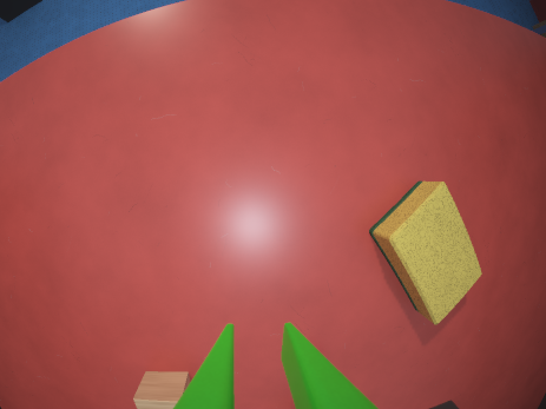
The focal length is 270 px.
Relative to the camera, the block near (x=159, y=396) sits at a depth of 6.1 inches.
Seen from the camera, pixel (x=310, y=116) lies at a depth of 7.3 inches.
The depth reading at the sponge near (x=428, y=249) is 6.7 inches.
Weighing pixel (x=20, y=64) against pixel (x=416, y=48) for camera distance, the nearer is pixel (x=416, y=48).
